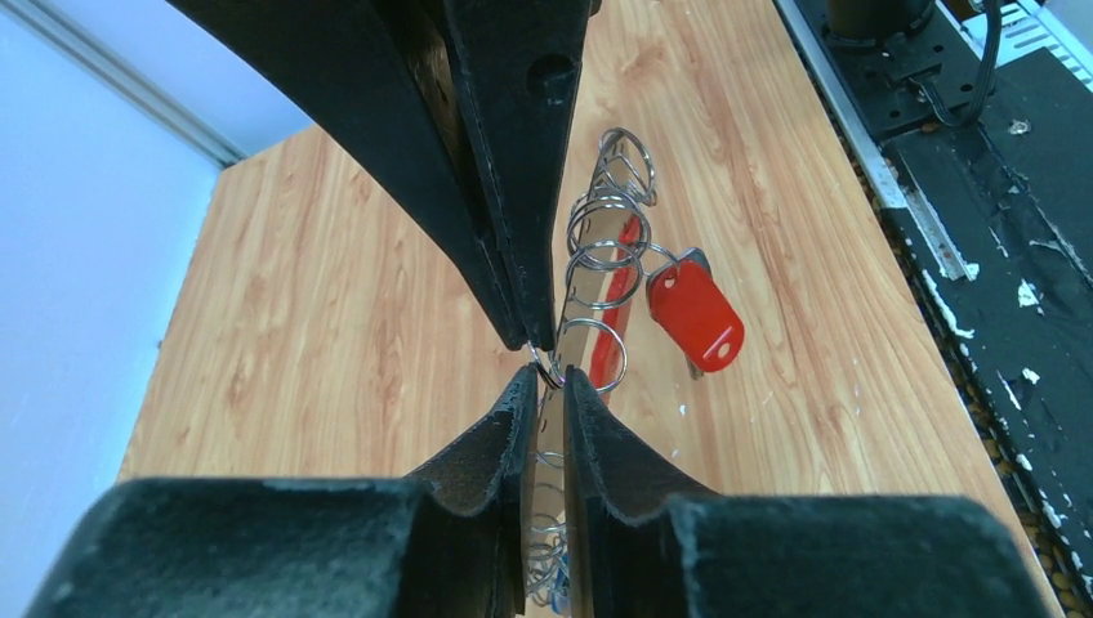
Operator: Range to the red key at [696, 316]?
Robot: about 7.1 in
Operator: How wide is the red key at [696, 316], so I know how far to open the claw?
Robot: about 0.9 in
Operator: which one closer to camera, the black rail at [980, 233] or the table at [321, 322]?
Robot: the black rail
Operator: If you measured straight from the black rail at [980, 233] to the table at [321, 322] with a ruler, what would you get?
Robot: about 19.9 in
